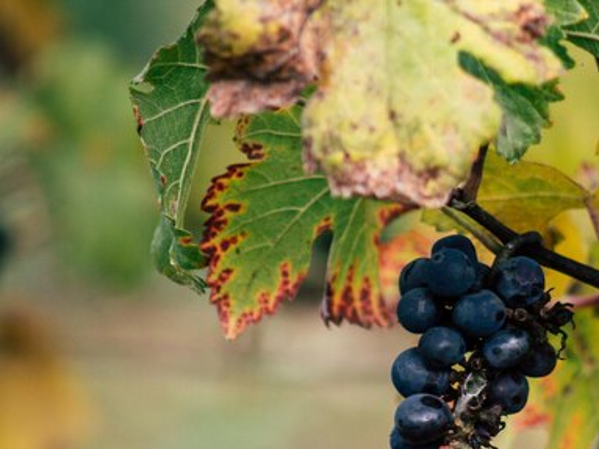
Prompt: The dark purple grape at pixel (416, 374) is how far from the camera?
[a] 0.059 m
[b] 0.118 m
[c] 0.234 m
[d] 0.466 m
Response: [d]

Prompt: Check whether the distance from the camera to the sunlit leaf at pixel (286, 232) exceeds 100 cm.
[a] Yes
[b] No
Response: [b]

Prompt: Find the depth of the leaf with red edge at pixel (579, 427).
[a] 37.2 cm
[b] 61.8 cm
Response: [b]

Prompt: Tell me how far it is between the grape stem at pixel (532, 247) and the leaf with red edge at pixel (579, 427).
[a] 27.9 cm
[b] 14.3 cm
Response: [b]

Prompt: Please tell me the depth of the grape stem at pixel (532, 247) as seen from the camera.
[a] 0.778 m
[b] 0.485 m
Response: [b]

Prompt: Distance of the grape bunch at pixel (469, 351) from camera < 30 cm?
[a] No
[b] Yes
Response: [a]

